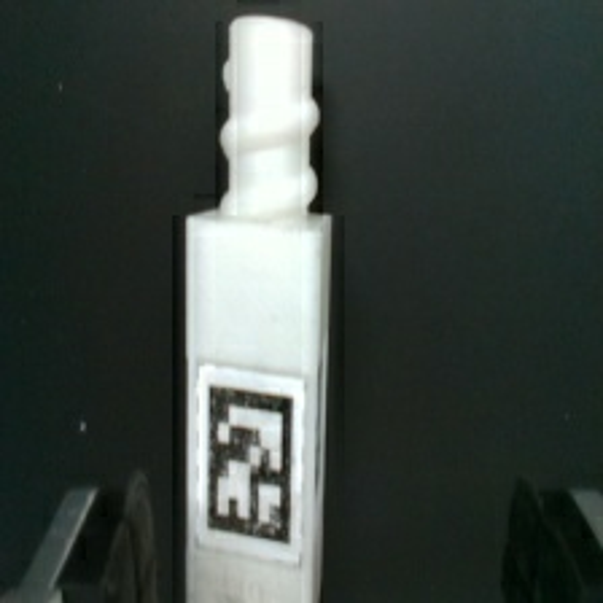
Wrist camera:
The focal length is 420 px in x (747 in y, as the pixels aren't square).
what depth is the point at x=448, y=251 at
Use centimeters.
=> That's 11.8 cm.
Let me know whether the point at x=235, y=152 is farther from the camera than 5 cm. (yes/no)
=> yes
Tell me the distance between the camera and the point at x=192, y=515. Use centimeters.
=> Estimated at 10.0 cm.
The point at x=313, y=25 nearer to the lens than the point at x=262, y=574? (yes/no)
=> no
In this picture, how far from the camera is the point at x=448, y=577, in centimeters?
=> 12.6 cm, roughly.
